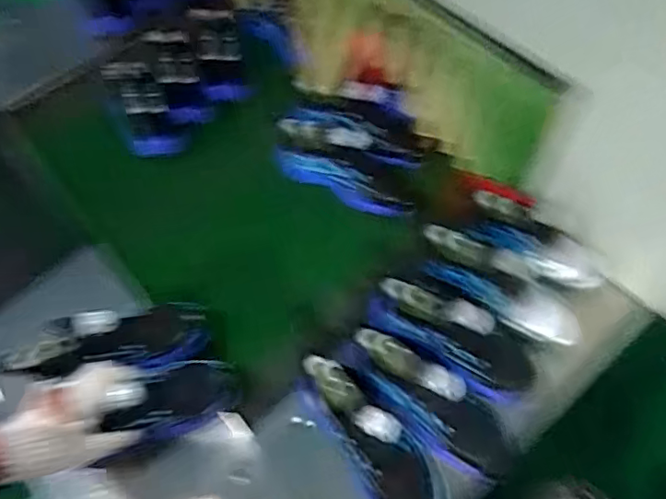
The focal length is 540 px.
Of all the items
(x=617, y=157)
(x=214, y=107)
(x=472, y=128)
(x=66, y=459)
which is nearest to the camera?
(x=66, y=459)

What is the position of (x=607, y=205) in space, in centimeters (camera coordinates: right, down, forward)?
(37.8, -6.0, 74.2)

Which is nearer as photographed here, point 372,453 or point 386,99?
point 372,453

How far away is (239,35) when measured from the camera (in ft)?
3.32

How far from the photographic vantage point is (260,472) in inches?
28.41

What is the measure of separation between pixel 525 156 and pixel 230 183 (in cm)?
50.2

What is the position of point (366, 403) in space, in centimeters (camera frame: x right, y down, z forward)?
(3.8, 17.6, 61.6)

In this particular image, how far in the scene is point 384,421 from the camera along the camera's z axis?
24.02 inches

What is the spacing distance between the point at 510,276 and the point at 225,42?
2.194 feet

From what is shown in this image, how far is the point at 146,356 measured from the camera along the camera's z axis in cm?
72.1

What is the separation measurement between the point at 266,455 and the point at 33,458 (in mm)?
280

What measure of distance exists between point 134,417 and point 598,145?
67.4 centimetres

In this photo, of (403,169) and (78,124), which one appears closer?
(403,169)

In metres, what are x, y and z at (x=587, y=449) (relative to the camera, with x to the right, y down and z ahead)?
(0.639, 0.504, 1.358)

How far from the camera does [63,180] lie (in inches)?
39.76

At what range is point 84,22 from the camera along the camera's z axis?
3.588 feet

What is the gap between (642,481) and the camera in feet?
4.19

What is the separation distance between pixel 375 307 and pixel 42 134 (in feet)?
2.36

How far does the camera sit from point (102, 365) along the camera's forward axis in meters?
0.66

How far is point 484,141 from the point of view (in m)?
0.85

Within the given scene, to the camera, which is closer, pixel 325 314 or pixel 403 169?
pixel 325 314

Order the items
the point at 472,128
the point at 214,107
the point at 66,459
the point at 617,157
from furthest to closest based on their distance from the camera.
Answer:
the point at 214,107, the point at 472,128, the point at 617,157, the point at 66,459

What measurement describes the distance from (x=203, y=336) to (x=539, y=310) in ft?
1.50
